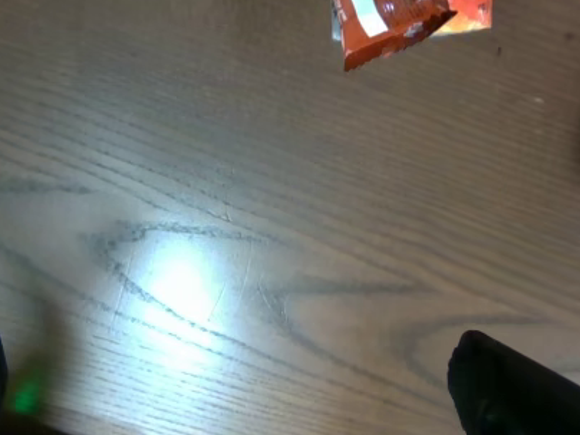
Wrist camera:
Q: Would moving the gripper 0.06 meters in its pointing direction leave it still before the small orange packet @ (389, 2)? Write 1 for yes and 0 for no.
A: 1
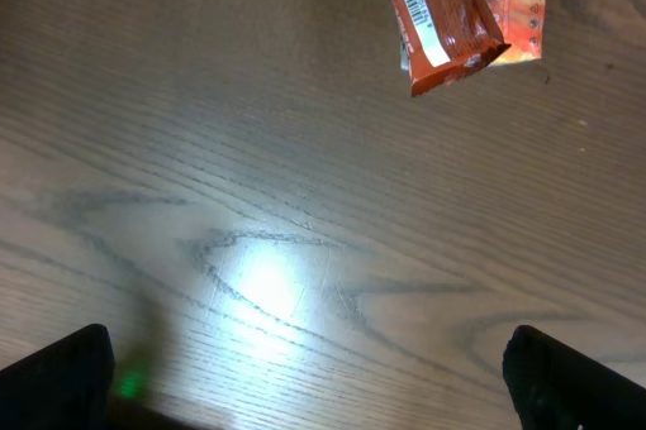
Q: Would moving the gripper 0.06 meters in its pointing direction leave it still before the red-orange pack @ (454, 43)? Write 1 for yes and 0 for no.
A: 1
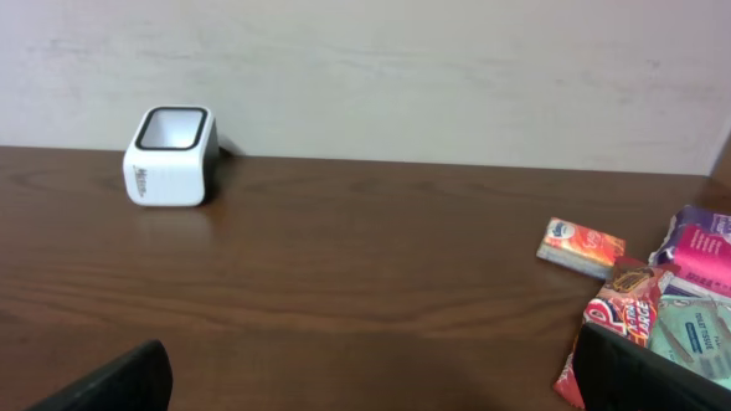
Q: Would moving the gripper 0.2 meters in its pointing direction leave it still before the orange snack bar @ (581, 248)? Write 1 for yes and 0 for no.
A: 1
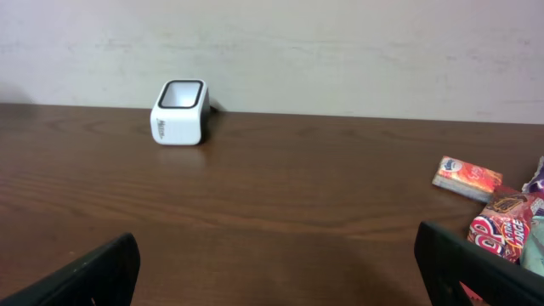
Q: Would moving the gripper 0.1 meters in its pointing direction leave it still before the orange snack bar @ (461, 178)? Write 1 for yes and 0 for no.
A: 1
